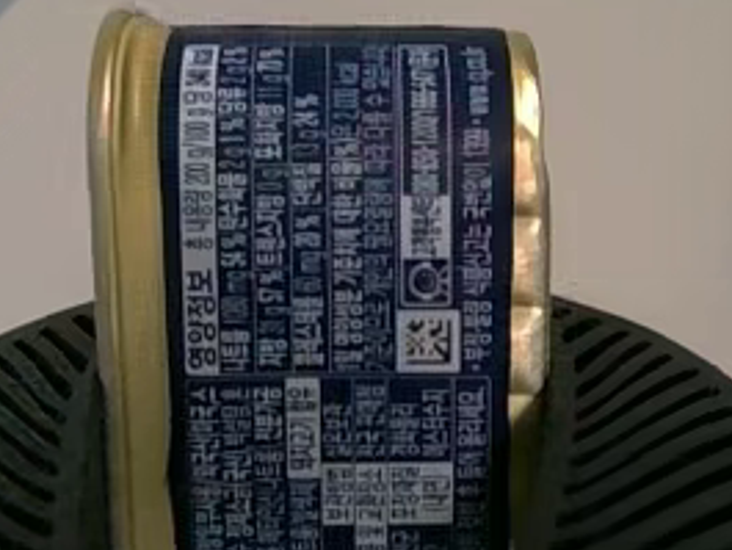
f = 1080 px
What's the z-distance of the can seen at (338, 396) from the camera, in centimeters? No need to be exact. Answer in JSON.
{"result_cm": 11}
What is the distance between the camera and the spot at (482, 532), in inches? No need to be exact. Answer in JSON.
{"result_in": 4}
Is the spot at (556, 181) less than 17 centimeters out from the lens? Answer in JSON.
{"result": false}
